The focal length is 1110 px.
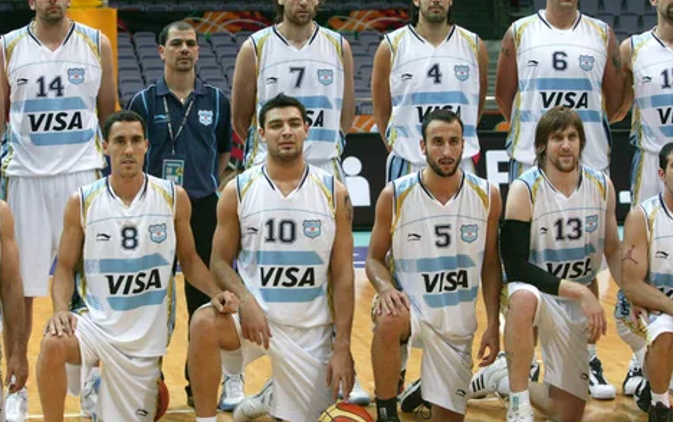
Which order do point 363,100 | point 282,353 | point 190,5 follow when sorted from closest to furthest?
point 282,353, point 363,100, point 190,5

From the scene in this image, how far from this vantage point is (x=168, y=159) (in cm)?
582

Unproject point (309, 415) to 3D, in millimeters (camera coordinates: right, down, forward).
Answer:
(-123, 943, 5126)

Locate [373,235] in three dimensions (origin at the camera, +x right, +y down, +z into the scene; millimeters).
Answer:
(178, 119, 5398)

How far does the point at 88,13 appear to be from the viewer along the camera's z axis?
7731 mm

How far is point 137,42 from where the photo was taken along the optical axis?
15.3 m

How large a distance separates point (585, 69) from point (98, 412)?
315 cm

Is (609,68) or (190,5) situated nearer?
(609,68)

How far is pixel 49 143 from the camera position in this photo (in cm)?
572

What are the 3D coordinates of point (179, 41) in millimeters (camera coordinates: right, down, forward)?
(-820, -884, 5737)

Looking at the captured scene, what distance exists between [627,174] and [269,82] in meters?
6.79

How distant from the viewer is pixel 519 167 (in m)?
6.18

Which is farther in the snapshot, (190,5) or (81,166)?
(190,5)

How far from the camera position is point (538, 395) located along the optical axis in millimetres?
5704

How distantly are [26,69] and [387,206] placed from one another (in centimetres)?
202

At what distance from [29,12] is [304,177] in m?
10.5

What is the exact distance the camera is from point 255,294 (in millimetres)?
5164

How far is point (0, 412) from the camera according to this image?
4.86m

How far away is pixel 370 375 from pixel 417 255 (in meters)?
1.32

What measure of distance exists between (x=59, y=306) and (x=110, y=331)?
259 millimetres

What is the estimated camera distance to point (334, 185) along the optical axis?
5.30m

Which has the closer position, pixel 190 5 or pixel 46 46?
pixel 46 46

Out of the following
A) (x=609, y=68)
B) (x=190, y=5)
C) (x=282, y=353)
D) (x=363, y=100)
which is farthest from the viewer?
(x=190, y=5)
